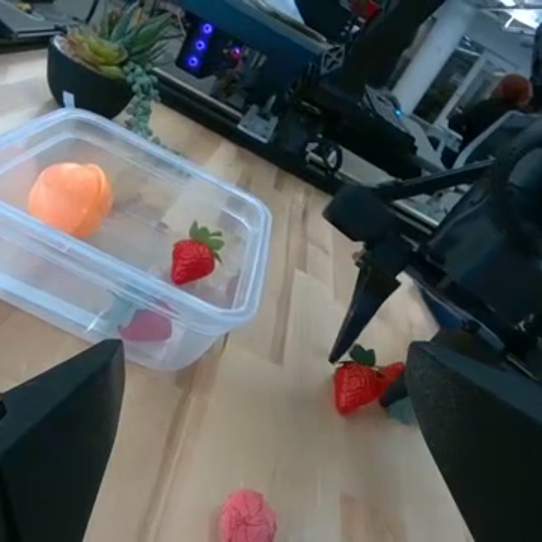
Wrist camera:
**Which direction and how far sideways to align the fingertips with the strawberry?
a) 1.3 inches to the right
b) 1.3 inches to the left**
b)

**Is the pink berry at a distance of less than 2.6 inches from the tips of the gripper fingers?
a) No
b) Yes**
a)

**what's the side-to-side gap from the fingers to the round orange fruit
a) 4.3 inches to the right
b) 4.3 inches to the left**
b)

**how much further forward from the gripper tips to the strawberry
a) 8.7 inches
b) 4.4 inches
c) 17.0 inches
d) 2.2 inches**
a)

